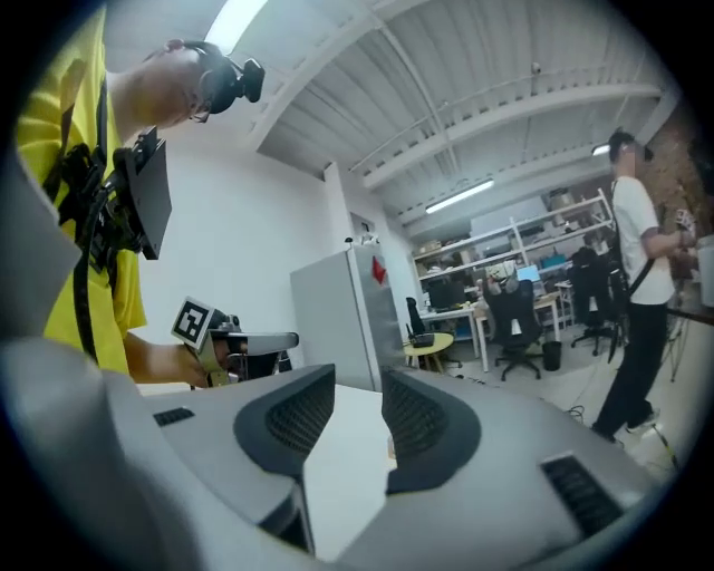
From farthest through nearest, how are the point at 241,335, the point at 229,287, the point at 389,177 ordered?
the point at 389,177, the point at 229,287, the point at 241,335

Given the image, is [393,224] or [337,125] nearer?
[337,125]

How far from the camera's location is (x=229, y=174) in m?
1.039

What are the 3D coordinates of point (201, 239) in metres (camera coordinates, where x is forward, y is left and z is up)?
(0.840, 0.990, 0.275)

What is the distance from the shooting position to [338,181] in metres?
1.785

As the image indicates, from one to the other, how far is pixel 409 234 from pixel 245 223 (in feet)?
11.299

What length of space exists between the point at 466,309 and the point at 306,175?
2.850 metres

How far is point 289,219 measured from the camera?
4.638ft

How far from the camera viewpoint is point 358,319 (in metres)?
0.882

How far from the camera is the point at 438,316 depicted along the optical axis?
100.41 inches

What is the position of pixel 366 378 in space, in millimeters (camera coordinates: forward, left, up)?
(845, -51, -521)

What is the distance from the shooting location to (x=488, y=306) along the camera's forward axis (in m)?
1.597

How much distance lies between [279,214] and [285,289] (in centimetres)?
66.5

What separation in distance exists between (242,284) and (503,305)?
226.0cm

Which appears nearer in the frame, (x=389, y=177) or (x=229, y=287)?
(x=229, y=287)

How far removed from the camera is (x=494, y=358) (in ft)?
6.016

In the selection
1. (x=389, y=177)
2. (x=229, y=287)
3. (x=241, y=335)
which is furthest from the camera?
(x=389, y=177)

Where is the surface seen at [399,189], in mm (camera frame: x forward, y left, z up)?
(2663, -740, 1610)

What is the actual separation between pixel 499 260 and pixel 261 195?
3.411 metres

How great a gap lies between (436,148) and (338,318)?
2117 millimetres

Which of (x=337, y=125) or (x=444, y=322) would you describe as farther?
(x=444, y=322)

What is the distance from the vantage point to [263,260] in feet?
3.775

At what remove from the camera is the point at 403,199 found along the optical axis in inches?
116.88
